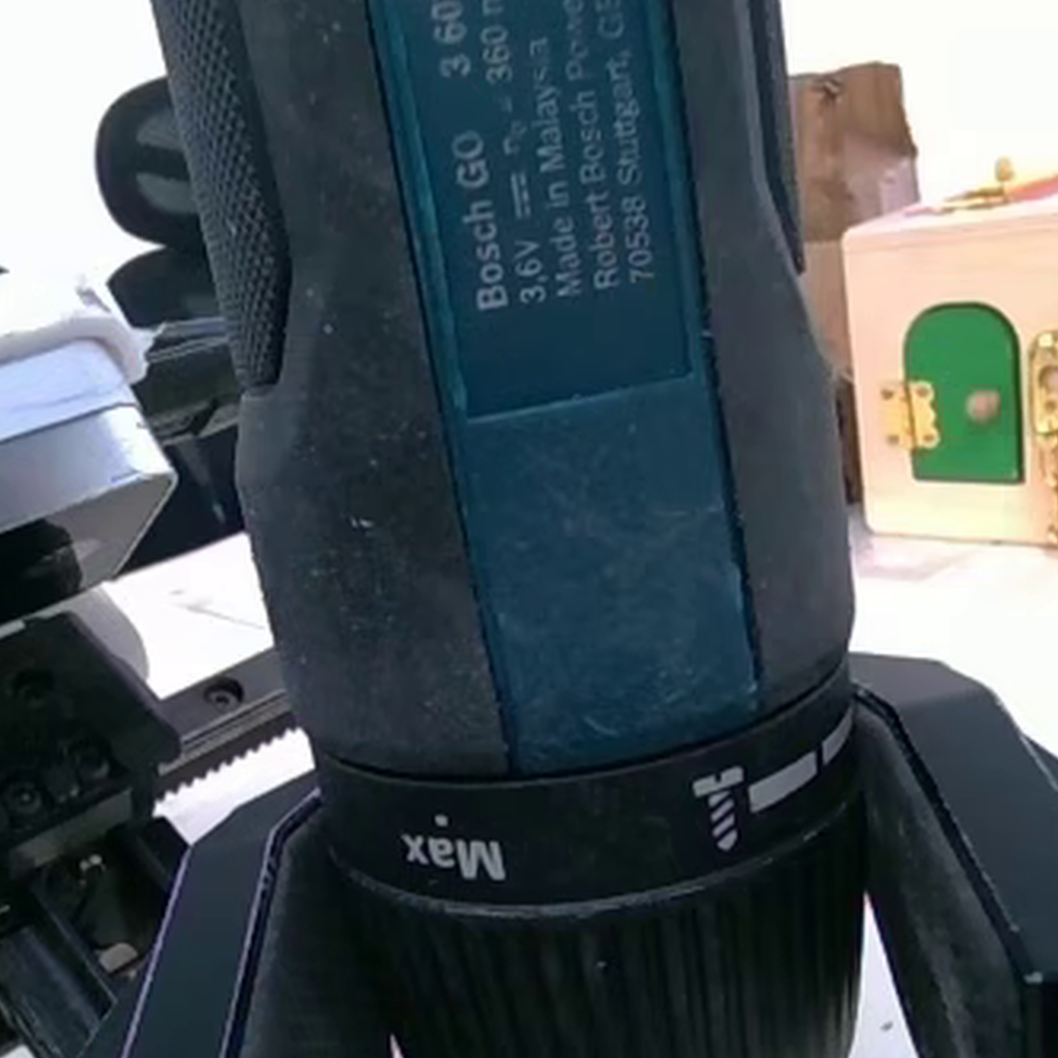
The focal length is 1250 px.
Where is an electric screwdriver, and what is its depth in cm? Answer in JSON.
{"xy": [487, 150], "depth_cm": 6.2}
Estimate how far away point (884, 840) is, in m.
0.081
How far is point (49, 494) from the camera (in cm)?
13.0
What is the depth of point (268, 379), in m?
0.068
